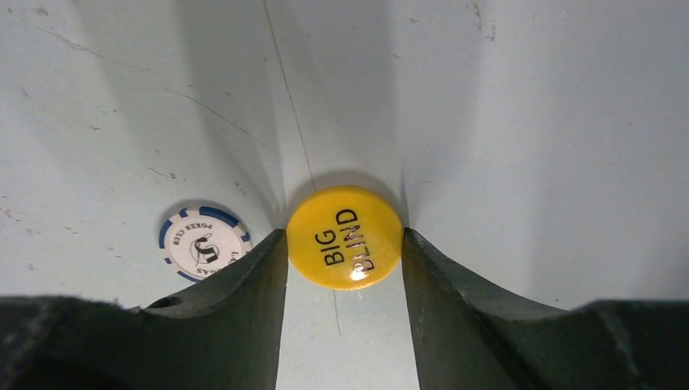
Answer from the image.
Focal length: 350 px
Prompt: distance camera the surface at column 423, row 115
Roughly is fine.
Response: around 13 centimeters

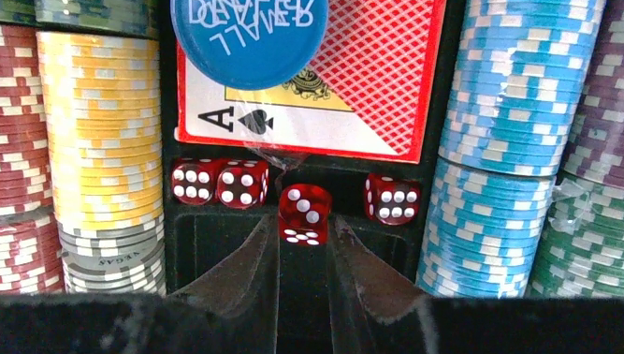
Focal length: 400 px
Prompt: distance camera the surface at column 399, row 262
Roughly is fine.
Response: around 17 centimeters

